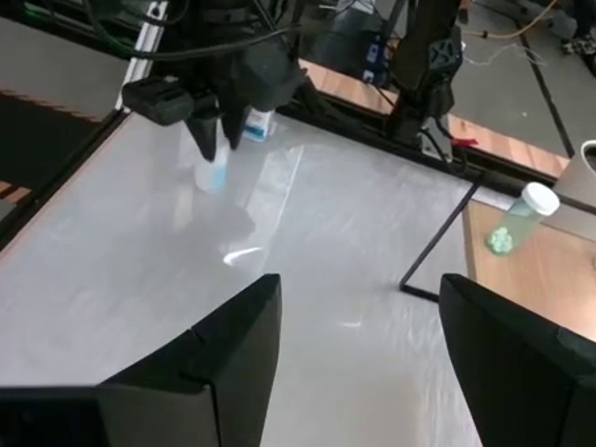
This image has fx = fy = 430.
Q: What's the distance to the surface at x=231, y=317 from the camera position?
A: Approx. 0.081 m.
Q: How far is the surface at x=162, y=342 from where the picture was taken?
A: Approx. 0.379 m.
Q: i need the depth for the surface at x=245, y=364
A: Approx. 0.074 m.
Q: Tell me the distance from the viewpoint to the surface at x=215, y=81.
A: Approx. 0.389 m.
Q: Give an estimate of the distance between the surface at x=231, y=317 and the surface at x=240, y=147.
A: Approx. 0.515 m.
Q: Give the depth of the surface at x=586, y=108 relative to the camera.
A: Approx. 3.050 m.
